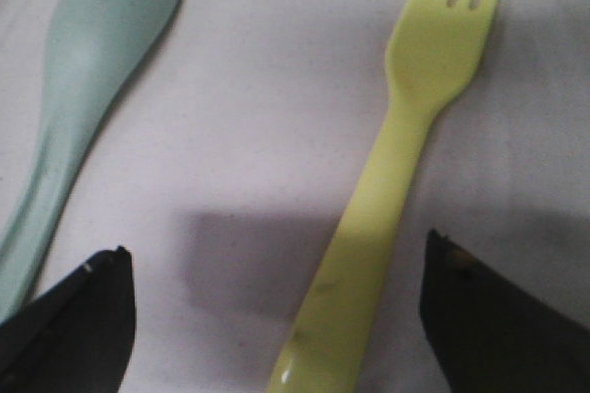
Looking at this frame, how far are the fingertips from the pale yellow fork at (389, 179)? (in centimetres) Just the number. 4.6
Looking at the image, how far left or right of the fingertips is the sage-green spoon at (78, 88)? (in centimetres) 5.9 left
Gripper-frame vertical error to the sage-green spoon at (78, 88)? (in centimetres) 3.5 up
